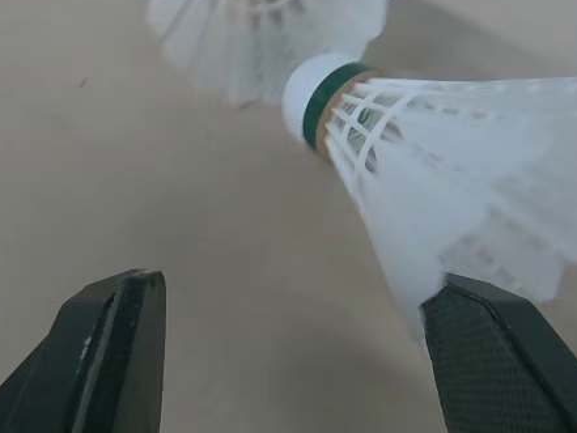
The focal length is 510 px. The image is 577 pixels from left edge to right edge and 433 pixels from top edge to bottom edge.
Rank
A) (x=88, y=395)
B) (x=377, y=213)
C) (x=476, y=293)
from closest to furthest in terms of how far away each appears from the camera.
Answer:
(x=88, y=395)
(x=476, y=293)
(x=377, y=213)

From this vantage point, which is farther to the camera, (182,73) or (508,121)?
(182,73)

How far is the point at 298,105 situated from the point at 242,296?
5.2 cm

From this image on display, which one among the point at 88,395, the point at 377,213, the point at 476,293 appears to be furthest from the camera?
the point at 377,213

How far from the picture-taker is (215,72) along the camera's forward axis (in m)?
0.144

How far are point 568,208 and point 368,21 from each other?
0.074 m

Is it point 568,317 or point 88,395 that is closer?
point 88,395

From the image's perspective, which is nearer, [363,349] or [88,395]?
[88,395]

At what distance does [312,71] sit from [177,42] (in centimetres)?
4.1

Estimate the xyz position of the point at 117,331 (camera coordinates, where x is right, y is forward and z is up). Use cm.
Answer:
(-2.4, 6.8, -1.6)

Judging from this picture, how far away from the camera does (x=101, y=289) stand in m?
0.078

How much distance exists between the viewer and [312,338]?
3.96 inches

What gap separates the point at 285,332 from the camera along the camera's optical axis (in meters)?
0.102

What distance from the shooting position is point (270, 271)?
4.36 inches

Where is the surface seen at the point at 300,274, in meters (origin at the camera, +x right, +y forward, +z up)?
(0.002, 0.110, -0.012)

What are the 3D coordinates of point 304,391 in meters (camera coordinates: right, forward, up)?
(0.003, 0.094, -0.033)

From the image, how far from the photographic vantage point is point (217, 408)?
9.2 cm

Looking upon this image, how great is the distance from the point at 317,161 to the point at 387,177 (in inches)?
0.91

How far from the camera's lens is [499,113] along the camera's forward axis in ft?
0.360

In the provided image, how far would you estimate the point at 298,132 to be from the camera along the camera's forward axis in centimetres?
13.1

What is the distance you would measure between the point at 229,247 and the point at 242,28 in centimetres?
6.9

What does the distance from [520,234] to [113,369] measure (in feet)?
0.251

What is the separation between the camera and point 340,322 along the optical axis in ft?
0.335
